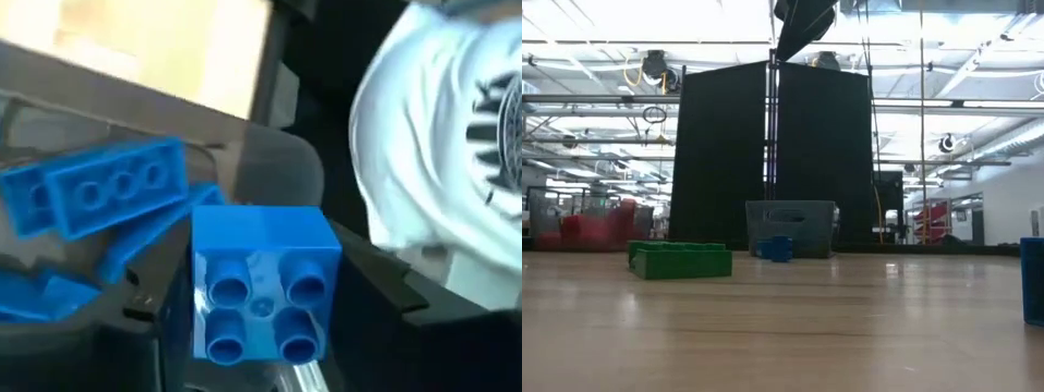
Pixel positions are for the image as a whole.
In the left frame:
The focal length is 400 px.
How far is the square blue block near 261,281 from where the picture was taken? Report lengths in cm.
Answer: 8.6 centimeters
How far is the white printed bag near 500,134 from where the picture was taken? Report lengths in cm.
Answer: 50.0 centimeters
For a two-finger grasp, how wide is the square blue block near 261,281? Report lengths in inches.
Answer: 1.2 inches
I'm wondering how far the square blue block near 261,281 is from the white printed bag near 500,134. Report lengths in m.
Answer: 0.553 meters
